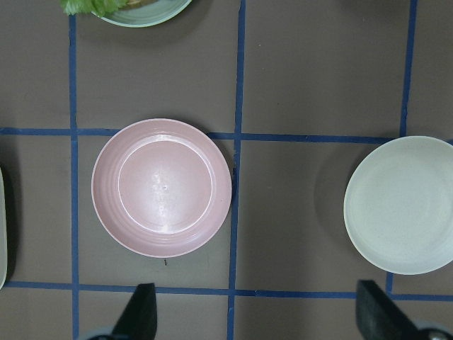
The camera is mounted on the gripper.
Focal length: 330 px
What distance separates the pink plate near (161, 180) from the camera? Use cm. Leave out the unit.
49.4
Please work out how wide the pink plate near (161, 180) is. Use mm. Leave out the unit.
205
